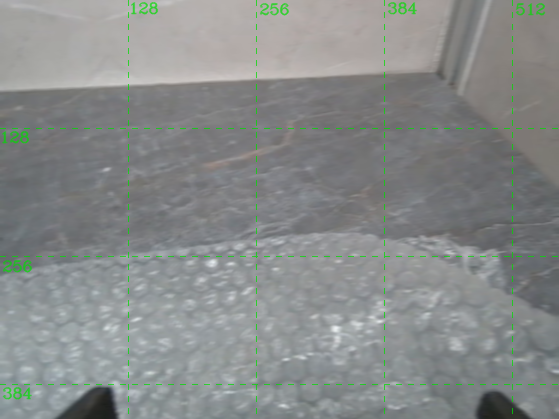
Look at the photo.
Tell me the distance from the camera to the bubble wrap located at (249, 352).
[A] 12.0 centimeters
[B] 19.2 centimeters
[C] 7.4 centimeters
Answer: B
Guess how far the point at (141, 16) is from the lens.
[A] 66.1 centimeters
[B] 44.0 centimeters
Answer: B
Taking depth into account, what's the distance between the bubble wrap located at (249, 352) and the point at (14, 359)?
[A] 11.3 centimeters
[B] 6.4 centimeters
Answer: A
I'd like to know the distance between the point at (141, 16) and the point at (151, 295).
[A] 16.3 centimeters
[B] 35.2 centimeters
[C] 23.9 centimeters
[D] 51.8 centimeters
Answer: B
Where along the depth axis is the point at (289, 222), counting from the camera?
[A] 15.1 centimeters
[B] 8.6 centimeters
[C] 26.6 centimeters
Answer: C
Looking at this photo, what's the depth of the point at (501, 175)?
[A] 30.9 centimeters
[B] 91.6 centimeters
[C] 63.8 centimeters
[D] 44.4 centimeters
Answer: A
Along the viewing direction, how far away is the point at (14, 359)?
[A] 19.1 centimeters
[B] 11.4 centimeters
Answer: A
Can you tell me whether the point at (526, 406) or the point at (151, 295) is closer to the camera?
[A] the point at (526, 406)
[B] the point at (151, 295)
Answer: A
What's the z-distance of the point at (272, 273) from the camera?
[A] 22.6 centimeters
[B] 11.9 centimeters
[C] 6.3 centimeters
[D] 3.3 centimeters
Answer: A
